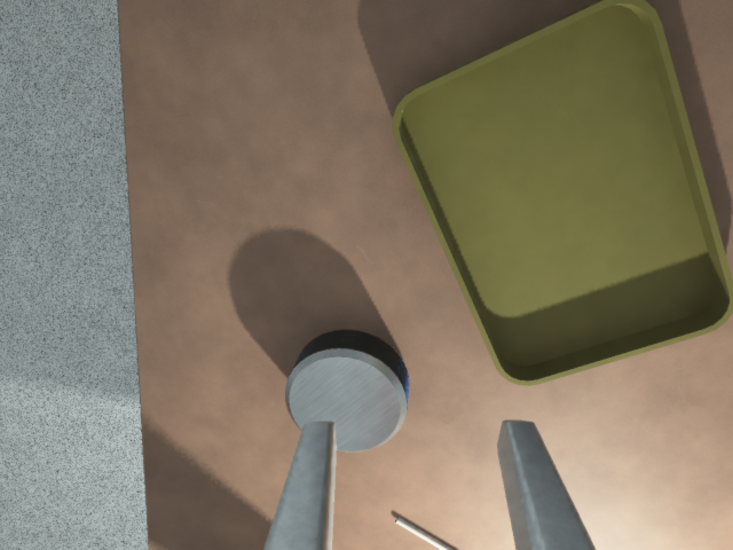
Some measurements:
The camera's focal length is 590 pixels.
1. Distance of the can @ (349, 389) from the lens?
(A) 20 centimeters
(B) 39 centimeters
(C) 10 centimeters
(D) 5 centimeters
B
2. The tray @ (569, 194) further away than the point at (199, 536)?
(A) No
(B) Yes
A
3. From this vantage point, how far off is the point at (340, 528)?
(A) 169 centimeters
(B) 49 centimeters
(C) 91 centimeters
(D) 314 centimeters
B
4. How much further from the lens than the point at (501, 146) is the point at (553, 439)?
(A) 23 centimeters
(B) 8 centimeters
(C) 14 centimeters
B
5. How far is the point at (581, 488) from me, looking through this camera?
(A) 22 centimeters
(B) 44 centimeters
B
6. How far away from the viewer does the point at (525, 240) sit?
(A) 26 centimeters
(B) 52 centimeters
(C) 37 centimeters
C
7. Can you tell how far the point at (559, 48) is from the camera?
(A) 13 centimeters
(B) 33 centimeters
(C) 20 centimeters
B
